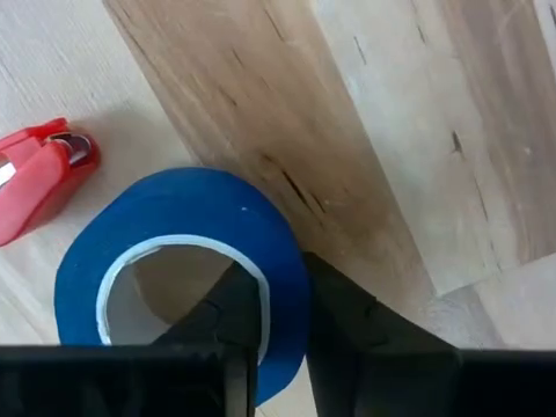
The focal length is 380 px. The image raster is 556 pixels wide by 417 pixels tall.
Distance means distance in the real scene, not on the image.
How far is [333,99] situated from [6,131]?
0.086 metres

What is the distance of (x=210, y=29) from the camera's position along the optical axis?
8.7 centimetres

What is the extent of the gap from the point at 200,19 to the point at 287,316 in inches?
2.82

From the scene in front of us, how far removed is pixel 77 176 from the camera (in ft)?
0.289

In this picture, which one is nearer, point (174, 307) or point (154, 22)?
point (154, 22)

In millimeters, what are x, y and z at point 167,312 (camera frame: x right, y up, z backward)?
(-34, -31, -110)

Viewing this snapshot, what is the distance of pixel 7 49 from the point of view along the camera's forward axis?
8.8 cm

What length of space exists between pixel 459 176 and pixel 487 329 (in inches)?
1.80

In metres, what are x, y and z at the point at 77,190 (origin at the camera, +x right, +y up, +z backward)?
(-0.055, 0.005, -0.097)

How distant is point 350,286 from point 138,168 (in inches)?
2.41

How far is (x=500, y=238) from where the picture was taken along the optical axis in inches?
4.04

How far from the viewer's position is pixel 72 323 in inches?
3.39

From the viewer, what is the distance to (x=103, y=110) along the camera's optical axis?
3.65 inches

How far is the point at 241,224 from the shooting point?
82 millimetres

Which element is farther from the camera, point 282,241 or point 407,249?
point 407,249

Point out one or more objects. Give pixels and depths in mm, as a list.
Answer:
- red stapler [17,190]: 82 mm
- blue tape roll [184,266]: 106 mm

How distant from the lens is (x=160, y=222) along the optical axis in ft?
0.263
